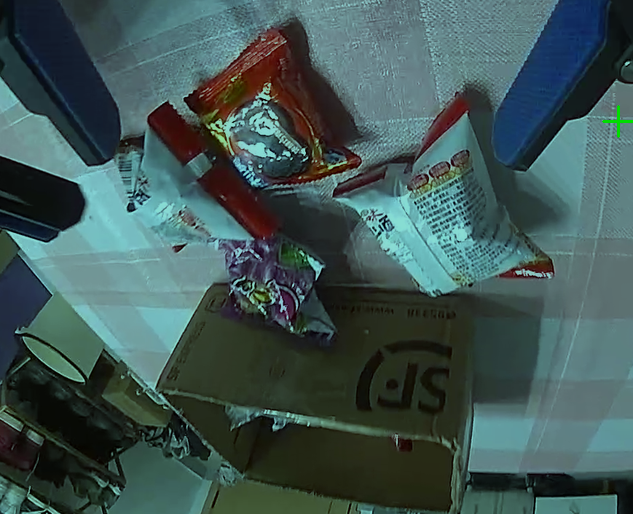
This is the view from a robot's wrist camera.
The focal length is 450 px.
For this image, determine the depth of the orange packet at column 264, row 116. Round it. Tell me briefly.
Maybe 25 centimeters.

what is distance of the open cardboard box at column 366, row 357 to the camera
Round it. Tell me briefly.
32 centimeters from the camera.

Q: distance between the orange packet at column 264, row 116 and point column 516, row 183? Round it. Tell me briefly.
Around 16 centimeters, point to point.

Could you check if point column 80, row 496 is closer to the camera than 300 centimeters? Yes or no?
Yes

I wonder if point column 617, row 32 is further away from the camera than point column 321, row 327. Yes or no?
No

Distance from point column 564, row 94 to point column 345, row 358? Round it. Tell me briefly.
Looks like 27 centimeters.

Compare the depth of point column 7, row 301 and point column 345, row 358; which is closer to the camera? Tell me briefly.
I'd say point column 345, row 358.

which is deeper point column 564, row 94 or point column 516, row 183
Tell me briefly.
Point column 516, row 183 is further away.

